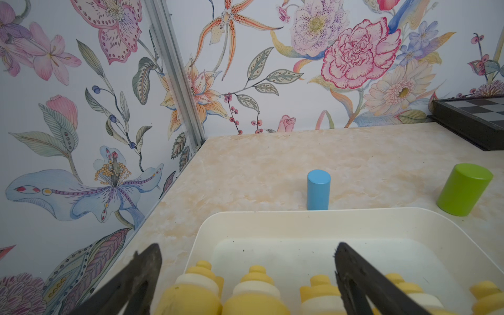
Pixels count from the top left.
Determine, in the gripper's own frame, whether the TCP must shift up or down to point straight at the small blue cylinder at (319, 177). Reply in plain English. In the gripper's frame, pointing straight at the small blue cylinder at (319, 177) requires the gripper to move down.
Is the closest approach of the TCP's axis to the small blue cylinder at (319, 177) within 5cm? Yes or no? No.
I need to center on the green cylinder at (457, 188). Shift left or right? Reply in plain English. Relative to my fingers, the green cylinder at (457, 188) is on my right.
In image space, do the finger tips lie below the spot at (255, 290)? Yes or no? No.
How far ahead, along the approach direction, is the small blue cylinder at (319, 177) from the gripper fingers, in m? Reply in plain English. The axial distance from the jaws to the small blue cylinder at (319, 177) is 0.135m.
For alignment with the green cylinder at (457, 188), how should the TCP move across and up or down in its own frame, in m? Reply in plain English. The sideways and vertical offset from the gripper's axis to the green cylinder at (457, 188) is 0.253m to the right and 0.044m down.
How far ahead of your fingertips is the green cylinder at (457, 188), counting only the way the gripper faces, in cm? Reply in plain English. Along where the gripper points, the separation between its tips and the green cylinder at (457, 188) is 11.0cm.
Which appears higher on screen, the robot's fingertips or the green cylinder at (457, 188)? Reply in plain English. The green cylinder at (457, 188) is higher in the image.
